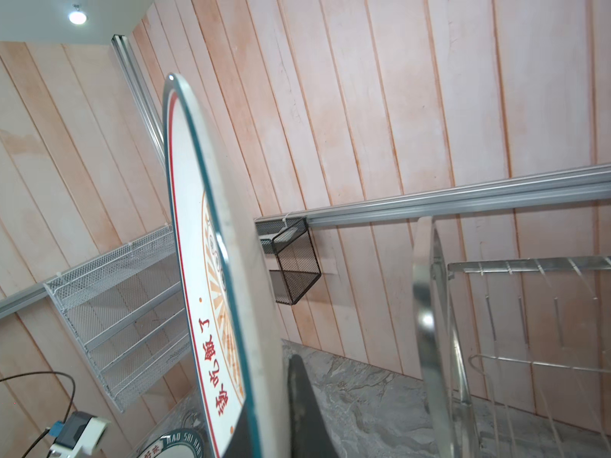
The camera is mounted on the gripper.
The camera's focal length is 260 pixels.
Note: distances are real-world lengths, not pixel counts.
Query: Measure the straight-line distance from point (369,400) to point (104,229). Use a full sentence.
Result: Measured point to point, point (369,400) and point (104,229) are 29.4 inches apart.
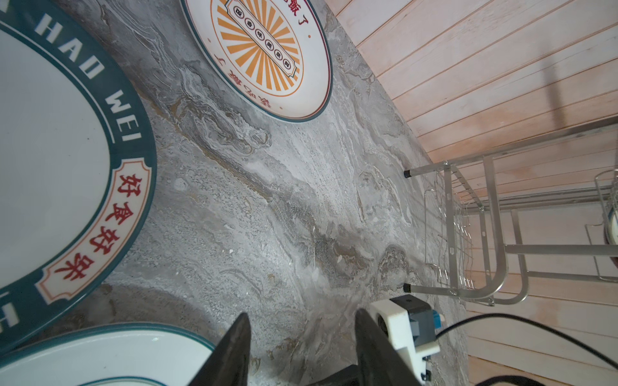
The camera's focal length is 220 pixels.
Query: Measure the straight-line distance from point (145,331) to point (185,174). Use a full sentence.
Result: Measured point to point, point (145,331) and point (185,174) are 4.3 inches apart.
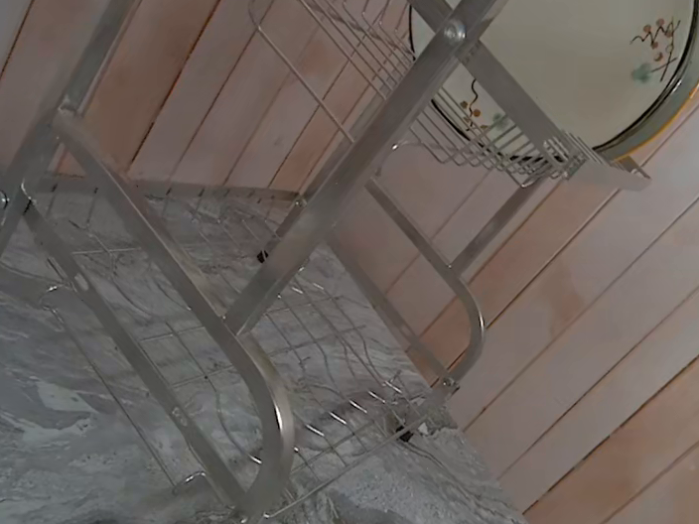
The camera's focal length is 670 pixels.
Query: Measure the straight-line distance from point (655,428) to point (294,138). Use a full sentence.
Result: Measured point to point, point (655,428) and point (294,138) are 20.3 inches apart.
